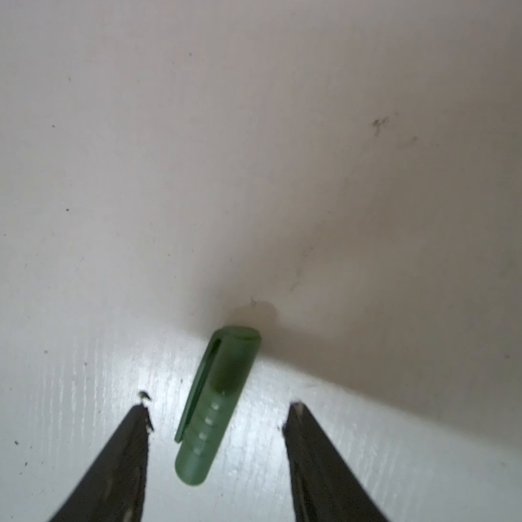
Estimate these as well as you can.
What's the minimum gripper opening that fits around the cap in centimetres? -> Approx. 1.8 centimetres
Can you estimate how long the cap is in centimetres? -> Approx. 5.7 centimetres
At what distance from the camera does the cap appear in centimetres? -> Approx. 10.9 centimetres
